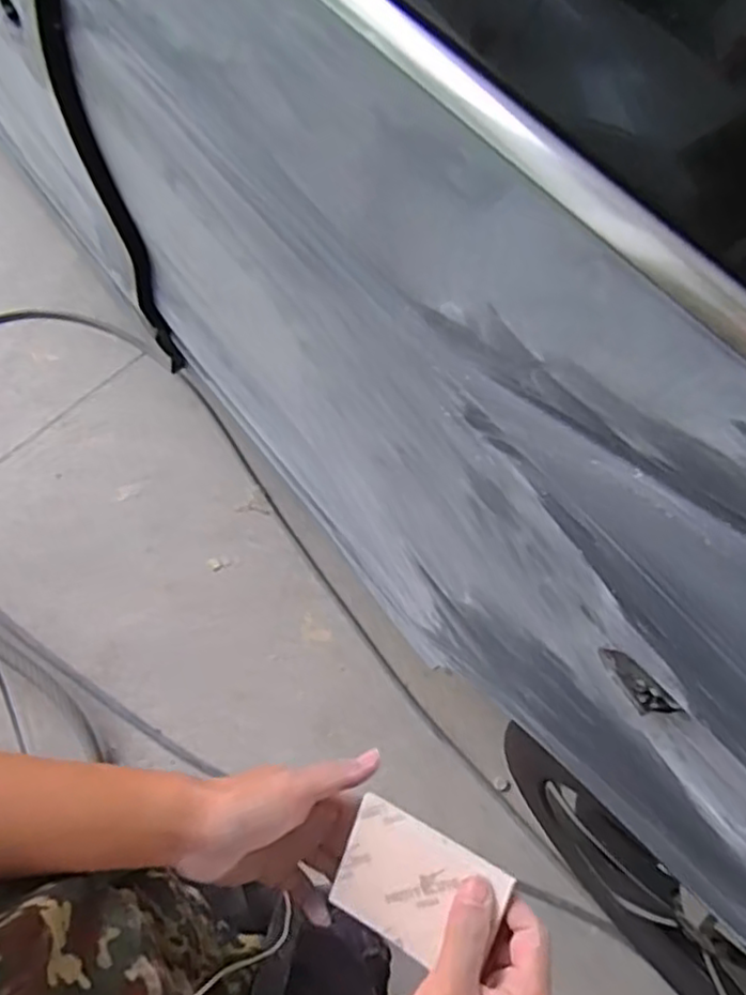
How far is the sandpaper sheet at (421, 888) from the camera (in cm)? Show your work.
Edges: (347, 839), (496, 928)
Real size: about 10.5 cm
Size in the image = sqrt((496 - 347)^2 + (928 - 839)^2) = 174 px
Focal length: about 720 px
Distance = focal length * real size / size in the image = 720 * 10.5 / 174 = 43.4 cm
